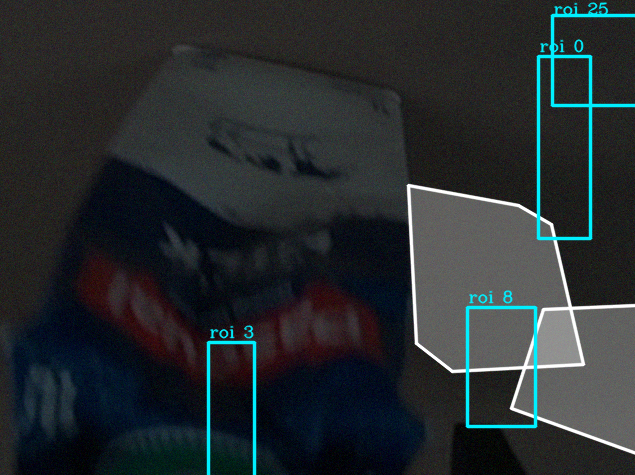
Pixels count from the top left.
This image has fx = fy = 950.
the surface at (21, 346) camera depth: 138 mm
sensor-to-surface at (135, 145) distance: 222 mm
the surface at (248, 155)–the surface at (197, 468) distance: 108 mm
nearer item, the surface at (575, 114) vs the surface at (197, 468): the surface at (197, 468)
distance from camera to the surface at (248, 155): 223 mm
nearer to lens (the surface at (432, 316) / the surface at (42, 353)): the surface at (42, 353)
